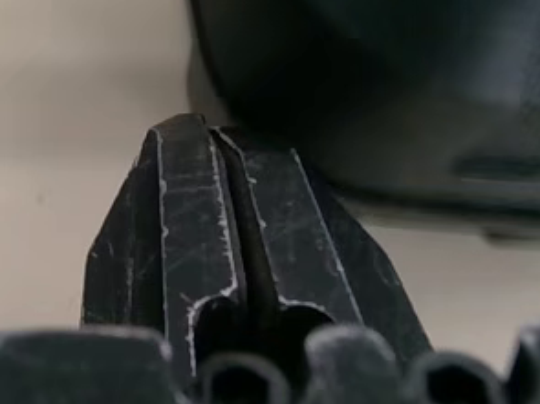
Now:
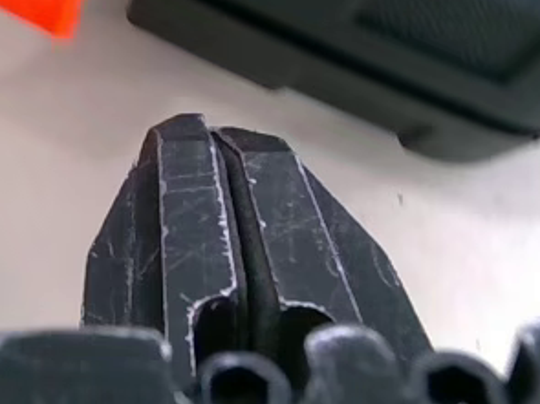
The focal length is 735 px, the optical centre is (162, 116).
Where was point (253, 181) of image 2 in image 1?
on the gripper
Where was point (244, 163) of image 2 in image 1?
on the gripper
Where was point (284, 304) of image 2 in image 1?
on the gripper
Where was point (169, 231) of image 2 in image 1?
on the gripper
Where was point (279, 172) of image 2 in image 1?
on the gripper
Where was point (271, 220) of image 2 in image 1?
on the gripper
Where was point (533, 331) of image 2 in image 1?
on the gripper
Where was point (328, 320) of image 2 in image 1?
on the gripper
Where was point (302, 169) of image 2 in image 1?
on the gripper
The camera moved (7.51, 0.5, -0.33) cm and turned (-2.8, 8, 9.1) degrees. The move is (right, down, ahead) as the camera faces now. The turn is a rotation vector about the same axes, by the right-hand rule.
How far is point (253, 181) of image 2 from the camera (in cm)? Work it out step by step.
Same point in image 1: it moves with the camera, so can't triangulate
Depth by eye ≈ 7.5 cm
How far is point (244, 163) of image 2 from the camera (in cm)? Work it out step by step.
Same point in image 1: it moves with the camera, so can't triangulate
Depth by eye ≈ 7.8 cm
